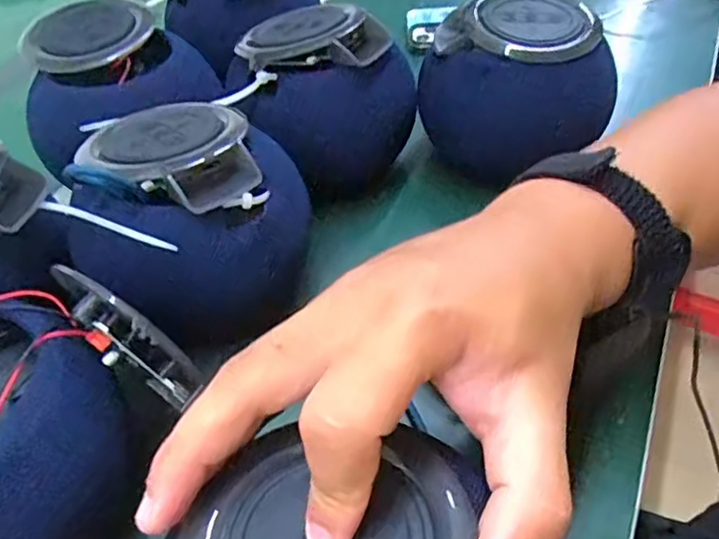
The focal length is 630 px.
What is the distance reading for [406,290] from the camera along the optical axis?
0.632 feet

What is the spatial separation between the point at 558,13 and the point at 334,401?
1.115 ft

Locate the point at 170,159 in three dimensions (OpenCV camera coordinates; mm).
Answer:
(-93, -55, 311)

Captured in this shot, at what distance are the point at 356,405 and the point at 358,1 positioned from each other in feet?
2.228

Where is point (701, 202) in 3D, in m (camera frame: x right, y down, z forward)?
(0.188, -0.037, 0.347)

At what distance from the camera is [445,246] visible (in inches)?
8.66

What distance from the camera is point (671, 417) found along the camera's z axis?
113.3cm

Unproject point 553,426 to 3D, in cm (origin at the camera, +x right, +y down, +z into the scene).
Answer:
(6.1, 5.0, 19.9)

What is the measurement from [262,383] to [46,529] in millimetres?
130

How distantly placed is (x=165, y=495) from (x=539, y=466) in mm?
113

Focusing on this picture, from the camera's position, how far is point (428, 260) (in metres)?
0.209

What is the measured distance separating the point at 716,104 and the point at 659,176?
0.045 m

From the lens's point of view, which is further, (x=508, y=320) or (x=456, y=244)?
(x=456, y=244)

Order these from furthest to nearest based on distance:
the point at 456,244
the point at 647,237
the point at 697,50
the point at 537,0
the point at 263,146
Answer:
the point at 697,50 > the point at 537,0 > the point at 263,146 > the point at 647,237 > the point at 456,244

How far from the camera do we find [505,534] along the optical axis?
177 millimetres

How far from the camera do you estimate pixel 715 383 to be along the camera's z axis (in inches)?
51.35

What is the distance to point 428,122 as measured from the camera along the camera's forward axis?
17.80 inches

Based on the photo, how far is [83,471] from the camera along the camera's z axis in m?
0.266

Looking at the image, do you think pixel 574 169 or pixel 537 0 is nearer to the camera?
pixel 574 169

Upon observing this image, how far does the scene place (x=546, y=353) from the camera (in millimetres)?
209

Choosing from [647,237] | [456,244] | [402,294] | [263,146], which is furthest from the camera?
[263,146]

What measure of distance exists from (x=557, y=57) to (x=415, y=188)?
0.132m

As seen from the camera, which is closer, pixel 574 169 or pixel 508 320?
pixel 508 320
